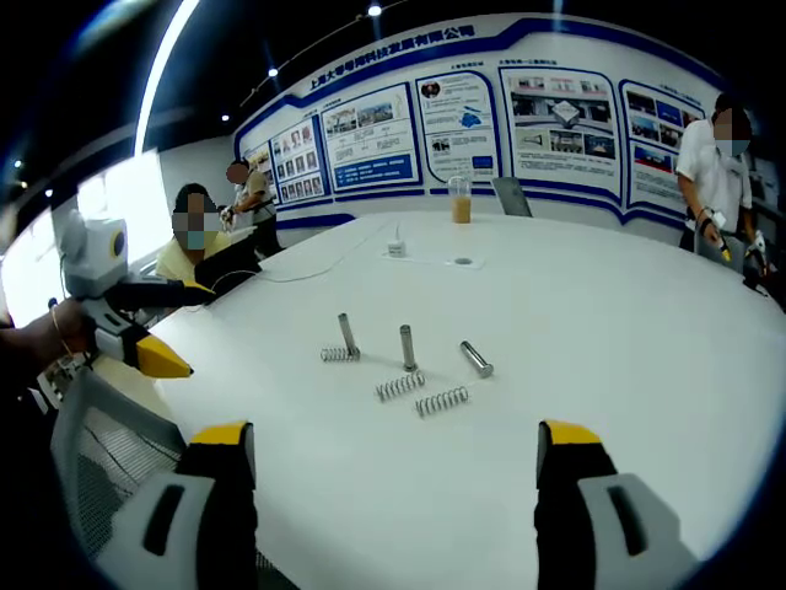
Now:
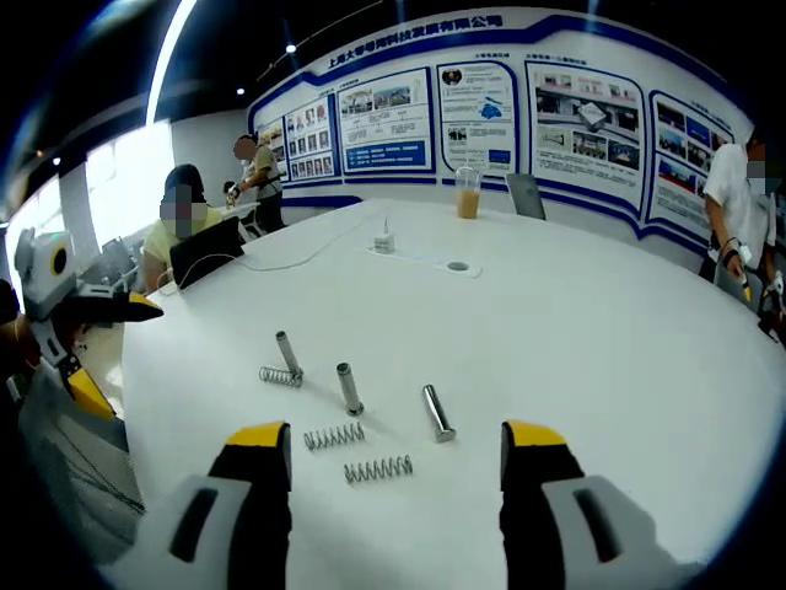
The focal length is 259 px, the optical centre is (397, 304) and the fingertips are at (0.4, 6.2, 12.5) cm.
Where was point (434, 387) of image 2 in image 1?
[469, 342]
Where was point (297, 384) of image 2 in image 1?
[355, 358]
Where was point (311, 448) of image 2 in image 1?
[381, 396]
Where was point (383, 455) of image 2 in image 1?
[444, 390]
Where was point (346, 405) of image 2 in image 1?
[404, 363]
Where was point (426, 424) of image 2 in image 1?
[469, 367]
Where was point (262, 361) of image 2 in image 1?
[321, 346]
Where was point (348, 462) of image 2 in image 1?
[417, 399]
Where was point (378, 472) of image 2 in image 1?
[442, 403]
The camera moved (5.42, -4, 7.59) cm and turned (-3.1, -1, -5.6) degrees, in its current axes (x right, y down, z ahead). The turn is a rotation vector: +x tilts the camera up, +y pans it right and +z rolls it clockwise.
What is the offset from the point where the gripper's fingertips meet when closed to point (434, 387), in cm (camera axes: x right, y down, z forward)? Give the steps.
In image 1: (469, 342)
Lens distortion: small
Without the rotation = (469, 342) rotated by (3.1, 1, 5.6) degrees = (470, 335)
Shift in y = 335 - 387 = -52 px
Pixels from centre = 335 - 304 = 31 px
Depth = (focal length * move down - pixels from centre * move ahead) / shift = (259 * (-4) - 31 * 7.59) / (-52) = (-1036 - 235.29) / (-52) = -1271.29 / (-52) = 24.4 cm
Right of the camera ~ 3.7 cm
Down from the camera ~ 8.1 cm
From the fingertips = (right, down, depth) - fingertips = (3.7, 8.1, 24.4) - (0.4, 6.2, 12.5) = (3.3, 1.9, 11.9) cm
Between the fingers? no
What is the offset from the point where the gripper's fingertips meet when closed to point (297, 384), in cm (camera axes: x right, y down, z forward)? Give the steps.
In image 1: (355, 358)
Lens distortion: too large to triangulate
Estimated depth ~ 25.3 cm
Right of the camera ~ -10.7 cm
Down from the camera ~ 8.5 cm
From the fingertips = (right, down, depth) - fingertips = (-10.7, 8.5, 25.3) - (0.4, 6.2, 12.5) = (-11.1, 2.3, 12.8) cm
Between the fingers? no
